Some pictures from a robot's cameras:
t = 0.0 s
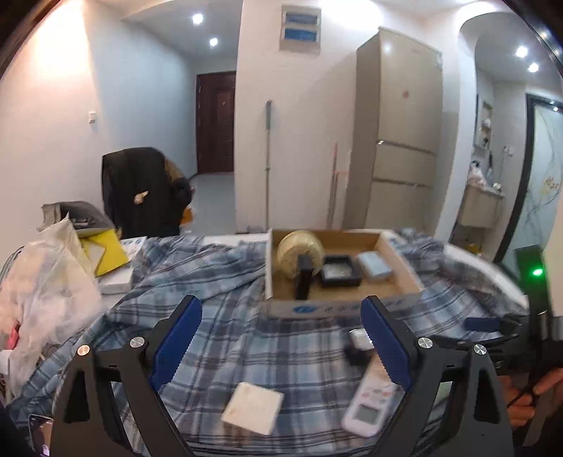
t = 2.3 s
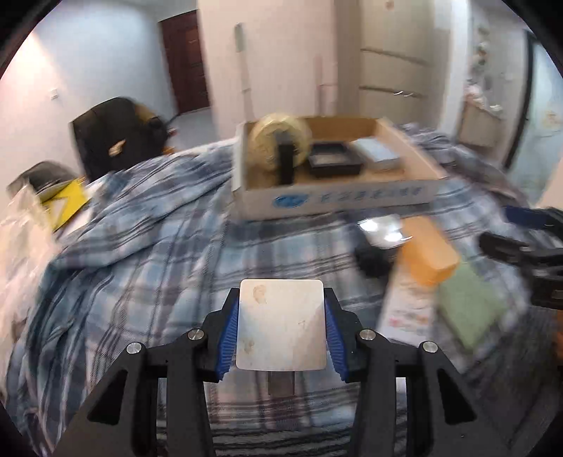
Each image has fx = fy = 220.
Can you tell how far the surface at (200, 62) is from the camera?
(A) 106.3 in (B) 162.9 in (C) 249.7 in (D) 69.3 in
(A) 106.3 in
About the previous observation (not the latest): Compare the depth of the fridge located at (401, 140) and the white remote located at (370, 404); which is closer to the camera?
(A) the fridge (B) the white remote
(B) the white remote
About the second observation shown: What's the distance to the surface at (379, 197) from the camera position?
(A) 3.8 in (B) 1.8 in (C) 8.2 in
(C) 8.2 in
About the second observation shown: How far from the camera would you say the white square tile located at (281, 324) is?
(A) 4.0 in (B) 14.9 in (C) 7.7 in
(A) 4.0 in
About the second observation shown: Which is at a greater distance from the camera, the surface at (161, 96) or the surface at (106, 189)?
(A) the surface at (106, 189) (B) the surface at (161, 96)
(B) the surface at (161, 96)
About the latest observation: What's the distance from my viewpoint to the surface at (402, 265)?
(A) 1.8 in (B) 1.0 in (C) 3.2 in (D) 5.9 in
(D) 5.9 in
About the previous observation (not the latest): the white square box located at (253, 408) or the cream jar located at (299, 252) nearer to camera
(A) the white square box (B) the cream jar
(A) the white square box
